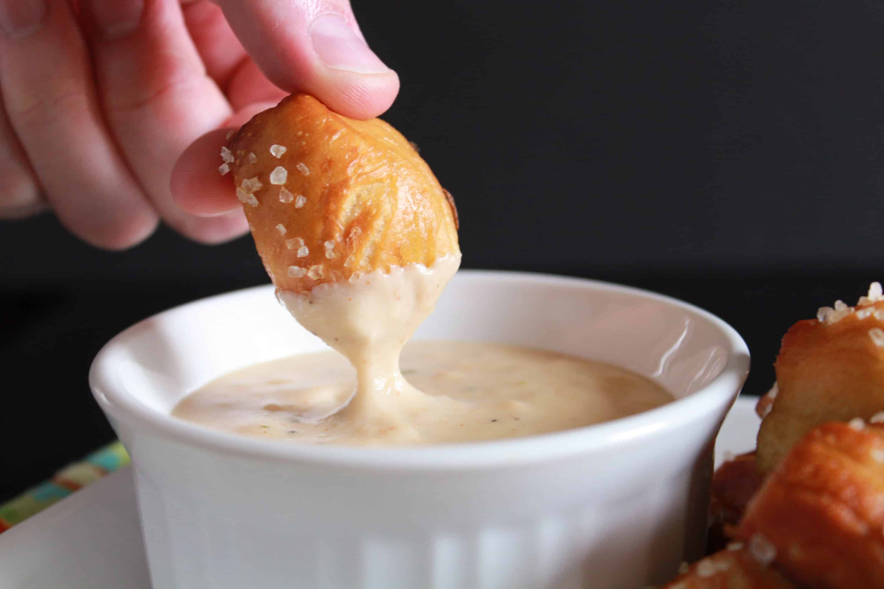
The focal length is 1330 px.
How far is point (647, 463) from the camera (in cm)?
19.0
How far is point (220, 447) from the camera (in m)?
0.181
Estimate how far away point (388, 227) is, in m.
0.208
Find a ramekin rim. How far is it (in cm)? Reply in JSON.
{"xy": [447, 450], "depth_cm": 17.7}
